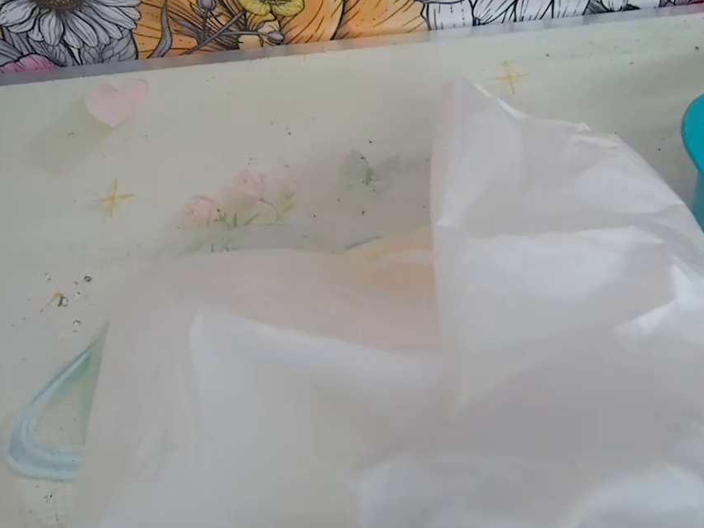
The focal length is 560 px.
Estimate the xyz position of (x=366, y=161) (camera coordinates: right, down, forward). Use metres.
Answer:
(0.015, -0.078, 0.445)

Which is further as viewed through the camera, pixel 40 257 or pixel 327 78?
pixel 327 78

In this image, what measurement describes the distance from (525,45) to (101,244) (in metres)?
0.376

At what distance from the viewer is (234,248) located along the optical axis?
0.431m

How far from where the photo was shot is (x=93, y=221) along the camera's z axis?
0.459 m

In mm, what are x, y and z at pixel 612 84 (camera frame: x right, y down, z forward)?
(226, -146, 440)

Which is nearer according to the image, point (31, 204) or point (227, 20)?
point (31, 204)

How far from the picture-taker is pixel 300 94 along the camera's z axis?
48.4 centimetres

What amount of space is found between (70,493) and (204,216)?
0.595 feet

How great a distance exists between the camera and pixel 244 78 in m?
0.502

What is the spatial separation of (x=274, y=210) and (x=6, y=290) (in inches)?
7.44

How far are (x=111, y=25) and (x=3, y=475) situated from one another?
1.120 ft

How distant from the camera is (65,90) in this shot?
522mm

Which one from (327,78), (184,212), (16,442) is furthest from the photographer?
(327,78)

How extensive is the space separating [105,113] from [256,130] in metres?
0.130

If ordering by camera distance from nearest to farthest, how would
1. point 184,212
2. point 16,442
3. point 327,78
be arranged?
point 16,442 < point 184,212 < point 327,78

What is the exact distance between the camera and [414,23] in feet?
1.678

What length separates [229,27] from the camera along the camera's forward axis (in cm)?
52.1

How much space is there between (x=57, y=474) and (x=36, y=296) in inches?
4.72

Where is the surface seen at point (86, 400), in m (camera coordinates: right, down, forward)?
(-0.163, 0.078, 0.402)

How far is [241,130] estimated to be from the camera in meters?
0.476

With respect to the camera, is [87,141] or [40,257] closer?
[40,257]

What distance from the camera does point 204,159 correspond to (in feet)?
1.540
